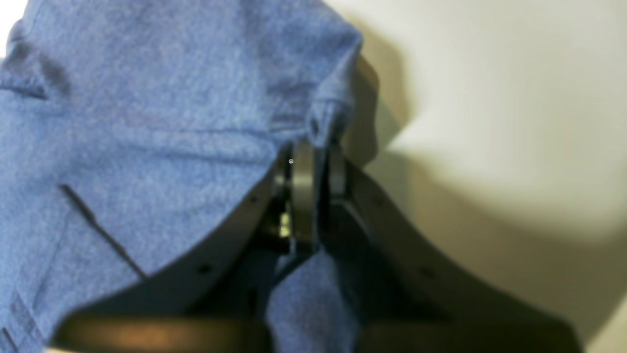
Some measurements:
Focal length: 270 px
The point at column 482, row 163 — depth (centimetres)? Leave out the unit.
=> 10.4
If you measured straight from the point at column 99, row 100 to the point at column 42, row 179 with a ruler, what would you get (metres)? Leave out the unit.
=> 0.061
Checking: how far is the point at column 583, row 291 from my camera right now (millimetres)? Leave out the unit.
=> 96
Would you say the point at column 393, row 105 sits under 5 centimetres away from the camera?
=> Nope
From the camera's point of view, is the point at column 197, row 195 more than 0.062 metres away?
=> Yep
